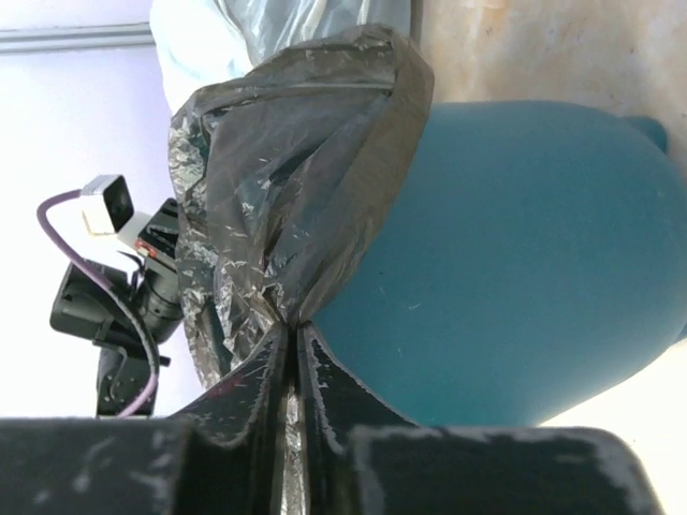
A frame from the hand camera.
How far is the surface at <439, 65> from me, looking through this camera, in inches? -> 18.8
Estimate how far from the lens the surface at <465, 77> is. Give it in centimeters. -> 44.8
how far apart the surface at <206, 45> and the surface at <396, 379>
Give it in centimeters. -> 40.4
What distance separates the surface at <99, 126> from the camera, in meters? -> 0.823
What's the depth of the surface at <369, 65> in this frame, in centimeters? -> 16.6
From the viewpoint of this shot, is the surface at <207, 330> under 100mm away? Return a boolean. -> False
